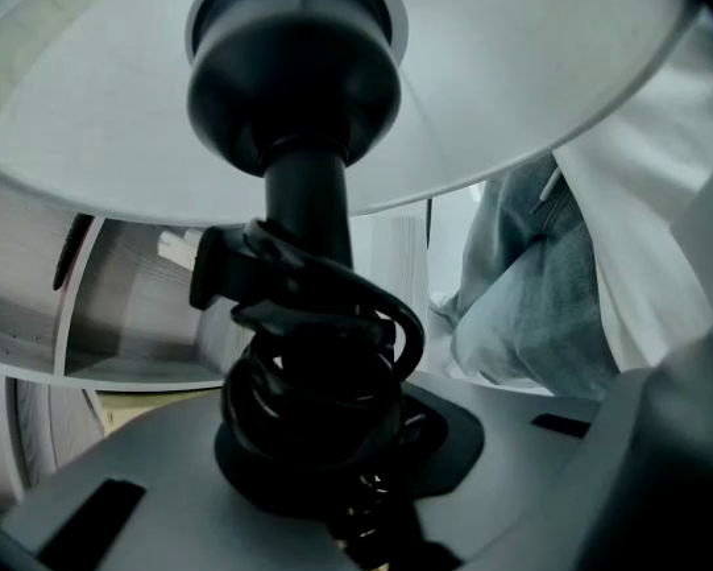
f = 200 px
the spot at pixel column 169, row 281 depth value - 11.8 inches.
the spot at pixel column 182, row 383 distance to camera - 8.9 inches.
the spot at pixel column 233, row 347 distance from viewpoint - 12.8 inches.
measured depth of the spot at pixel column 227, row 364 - 12.4 inches.
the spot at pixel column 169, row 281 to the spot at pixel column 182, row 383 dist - 8.1 inches.
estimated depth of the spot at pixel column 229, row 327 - 13.3 inches.
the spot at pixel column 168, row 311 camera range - 11.7 inches.
